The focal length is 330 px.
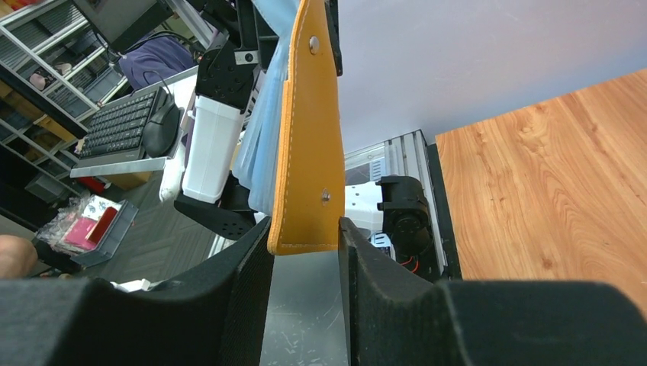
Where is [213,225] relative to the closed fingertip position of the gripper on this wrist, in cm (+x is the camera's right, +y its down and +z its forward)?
(-15.5, 4.7, 34.2)

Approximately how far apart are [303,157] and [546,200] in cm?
53.3

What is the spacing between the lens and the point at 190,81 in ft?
1.88

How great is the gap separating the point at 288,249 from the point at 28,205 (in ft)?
15.72

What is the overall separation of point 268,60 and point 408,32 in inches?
19.05

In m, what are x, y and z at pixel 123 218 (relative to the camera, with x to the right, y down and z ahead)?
(-2.027, 0.386, 3.363)

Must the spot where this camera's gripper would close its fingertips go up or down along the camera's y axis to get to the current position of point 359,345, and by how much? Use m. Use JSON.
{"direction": "down", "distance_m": 0.020}

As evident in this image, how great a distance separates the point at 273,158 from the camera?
0.13 meters

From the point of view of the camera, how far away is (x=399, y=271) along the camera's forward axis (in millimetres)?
86

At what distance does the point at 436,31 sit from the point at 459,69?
0.10 metres

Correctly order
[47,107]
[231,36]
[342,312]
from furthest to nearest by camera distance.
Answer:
[47,107]
[342,312]
[231,36]

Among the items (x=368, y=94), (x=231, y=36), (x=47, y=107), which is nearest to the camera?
(x=231, y=36)

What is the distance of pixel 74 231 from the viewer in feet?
10.04

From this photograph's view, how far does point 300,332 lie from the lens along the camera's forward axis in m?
0.58

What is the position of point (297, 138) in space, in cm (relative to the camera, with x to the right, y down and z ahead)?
(-0.8, -1.6, 12.4)

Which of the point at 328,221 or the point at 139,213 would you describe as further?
the point at 139,213

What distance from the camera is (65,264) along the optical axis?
10.728ft

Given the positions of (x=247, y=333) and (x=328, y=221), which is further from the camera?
(x=328, y=221)

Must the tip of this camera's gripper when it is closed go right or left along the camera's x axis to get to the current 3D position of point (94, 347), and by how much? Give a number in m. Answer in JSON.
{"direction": "left", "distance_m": 0.019}

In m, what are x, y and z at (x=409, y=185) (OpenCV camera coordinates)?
(0.133, 0.007, 0.491)

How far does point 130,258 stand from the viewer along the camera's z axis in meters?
2.89

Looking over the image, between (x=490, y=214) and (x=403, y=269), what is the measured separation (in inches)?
21.01

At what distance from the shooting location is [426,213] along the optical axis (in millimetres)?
470

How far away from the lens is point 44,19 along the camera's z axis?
3.50 metres

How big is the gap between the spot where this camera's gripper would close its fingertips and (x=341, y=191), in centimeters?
2.3

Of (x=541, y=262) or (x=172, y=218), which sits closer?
(x=541, y=262)

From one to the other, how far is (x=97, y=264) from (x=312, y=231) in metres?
3.81
